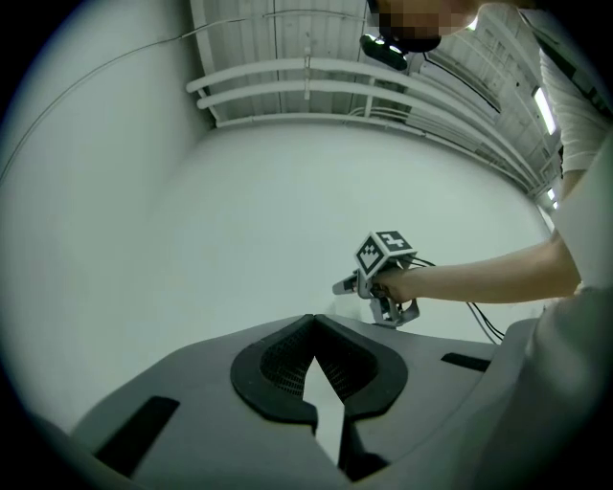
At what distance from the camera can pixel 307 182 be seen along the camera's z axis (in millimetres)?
653

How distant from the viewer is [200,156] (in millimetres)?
817

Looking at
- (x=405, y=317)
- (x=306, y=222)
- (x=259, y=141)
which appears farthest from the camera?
(x=259, y=141)

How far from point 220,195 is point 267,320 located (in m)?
0.598

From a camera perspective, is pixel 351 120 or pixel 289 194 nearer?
pixel 289 194

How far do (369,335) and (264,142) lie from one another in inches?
44.57

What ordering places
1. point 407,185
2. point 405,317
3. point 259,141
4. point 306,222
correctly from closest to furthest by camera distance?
point 405,317
point 306,222
point 407,185
point 259,141

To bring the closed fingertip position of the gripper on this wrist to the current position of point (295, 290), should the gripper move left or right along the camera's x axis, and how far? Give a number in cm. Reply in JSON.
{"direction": "left", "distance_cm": 4.6}

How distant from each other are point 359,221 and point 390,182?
353 millimetres

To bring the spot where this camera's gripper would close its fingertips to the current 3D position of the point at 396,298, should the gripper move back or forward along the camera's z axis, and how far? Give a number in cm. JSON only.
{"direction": "forward", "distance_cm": 13.1}

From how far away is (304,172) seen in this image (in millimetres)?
686

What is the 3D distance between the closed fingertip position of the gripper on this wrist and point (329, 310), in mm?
336

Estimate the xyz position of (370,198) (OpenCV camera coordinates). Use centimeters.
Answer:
(28.4, -20.8, 61.3)

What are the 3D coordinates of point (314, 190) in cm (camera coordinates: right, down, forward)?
(3.1, -23.9, 62.6)

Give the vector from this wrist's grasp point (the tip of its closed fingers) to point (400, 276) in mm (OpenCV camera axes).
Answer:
(163, 5, 126)

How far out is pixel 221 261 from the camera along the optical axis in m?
0.474

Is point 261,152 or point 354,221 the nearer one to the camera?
point 354,221

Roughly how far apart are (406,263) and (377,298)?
8.3 cm

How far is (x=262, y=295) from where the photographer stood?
42.6cm

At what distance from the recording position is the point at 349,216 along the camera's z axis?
0.563 metres

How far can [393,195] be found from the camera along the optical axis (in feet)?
2.061

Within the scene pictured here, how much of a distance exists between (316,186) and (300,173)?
0.122 metres

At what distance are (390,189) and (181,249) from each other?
1.001 m

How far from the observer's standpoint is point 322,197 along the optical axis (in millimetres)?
609

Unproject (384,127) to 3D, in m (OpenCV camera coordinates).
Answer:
(0.667, -1.013, 0.966)

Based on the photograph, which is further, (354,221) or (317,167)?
(317,167)

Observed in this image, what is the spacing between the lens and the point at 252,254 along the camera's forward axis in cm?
48.9
